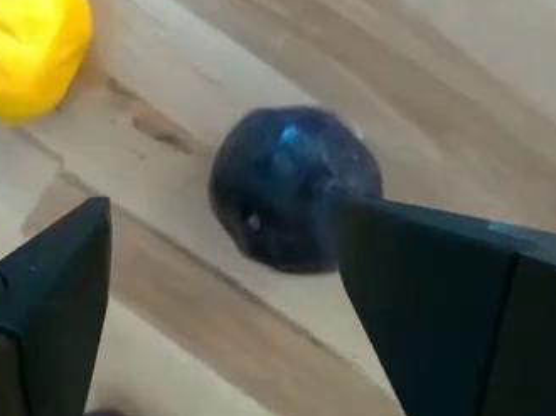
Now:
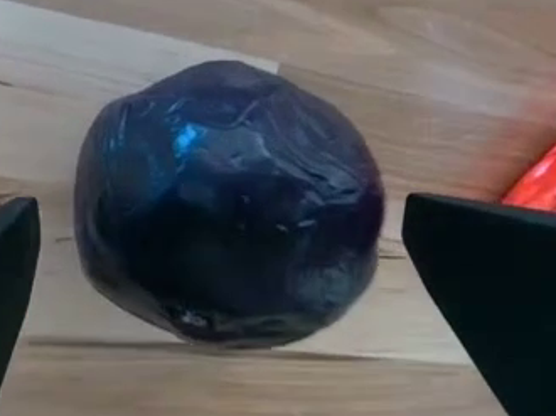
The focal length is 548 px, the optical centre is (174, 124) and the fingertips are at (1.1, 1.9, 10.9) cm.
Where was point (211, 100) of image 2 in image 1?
[307, 121]
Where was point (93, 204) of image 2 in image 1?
[227, 155]
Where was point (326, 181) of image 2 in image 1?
[346, 178]
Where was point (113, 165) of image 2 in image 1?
[247, 135]
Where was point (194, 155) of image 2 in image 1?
[289, 143]
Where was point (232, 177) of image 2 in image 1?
[303, 160]
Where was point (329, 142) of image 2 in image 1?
[357, 163]
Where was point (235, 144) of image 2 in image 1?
[310, 145]
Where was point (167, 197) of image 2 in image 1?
[267, 159]
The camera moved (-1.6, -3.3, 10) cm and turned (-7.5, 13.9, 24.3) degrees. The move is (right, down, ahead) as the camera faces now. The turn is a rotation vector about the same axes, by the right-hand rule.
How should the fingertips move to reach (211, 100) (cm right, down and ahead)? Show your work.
In image 1: (307, 121)
Lens distortion: small
Corrected for the turn = (307, 121) rotated by (7.5, -13.9, -24.3) degrees = (148, 25)
Parallax in y = 25 − 100 = -75 px
Pixels from centre = 25 − 124 = -99 px
Depth = (focal length × move down − pixels from centre × move ahead) ÷ parallax = (548 × (-3.3) − (-99) × 10) ÷ (-75) = (-1808.4 − (-990)) ÷ (-75) = -818.4 ÷ (-75) = 10.9 cm
Right of the camera = (x − centre x) × depth ÷ focal length = (211 − 174) × 10.9 ÷ 548 = 0.7 cm
Down from the camera = (y − centre y) × depth ÷ focal length = (100 − 124) × 10.9 ÷ 548 = -0.5 cm
Offset = (right, down, depth) − fingertips = (0.7, -0.5, 10.9) − (1.1, 1.9, 10.9) = (-0.4, -2.4, 0.0) cm
Between the fingers? no
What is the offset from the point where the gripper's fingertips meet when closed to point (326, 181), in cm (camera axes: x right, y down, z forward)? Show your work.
In image 1: (346, 178)
Lens distortion: small
Corrected for the turn = (346, 178) rotated by (7.5, -13.9, -24.3) degrees = (203, 62)
Parallax in x = 203 − 326 = -123 px
Pixels from centre = 203 − 174 = 29 px
Depth = (focal length × move right − pixels from centre × move ahead) ÷ parallax = (548 × (-1.6) − 29 × 10) ÷ (-123) = (-876.8 − 290) ÷ (-123) = -1166.8 ÷ (-123) = 9.5 cm
Right of the camera = (x − centre x) × depth ÷ focal length = (326 − 174) × 9.5 ÷ 548 = 2.6 cm
Down from the camera = (y − centre y) × depth ÷ focal length = (181 − 124) × 9.5 ÷ 548 = 1.0 cm
Offset = (right, down, depth) − fingertips = (2.6, 1.0, 9.5) − (1.1, 1.9, 10.9) = (1.5, -0.9, -1.4) cm
Between the fingers? maybe
